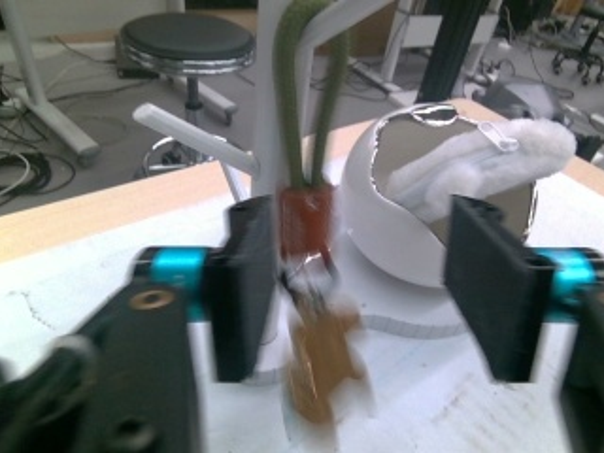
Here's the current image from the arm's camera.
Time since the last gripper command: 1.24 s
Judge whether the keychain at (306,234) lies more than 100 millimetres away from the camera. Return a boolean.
True
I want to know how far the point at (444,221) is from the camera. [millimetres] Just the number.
236
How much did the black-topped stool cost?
I can't tell what the stool cost from the photo.
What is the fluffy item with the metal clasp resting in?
The rounded white holder
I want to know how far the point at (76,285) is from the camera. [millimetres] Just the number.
280
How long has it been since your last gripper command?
It has been 1.24 s since the last gripper command.
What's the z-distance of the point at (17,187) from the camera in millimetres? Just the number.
1250
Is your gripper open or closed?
Your gripper is open, with a gap between its two dark fingers.
